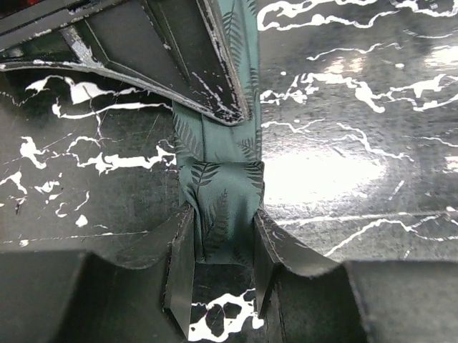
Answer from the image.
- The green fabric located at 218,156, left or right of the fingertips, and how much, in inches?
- 0.2 inches to the left
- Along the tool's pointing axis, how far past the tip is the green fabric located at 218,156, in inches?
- 1.3 inches
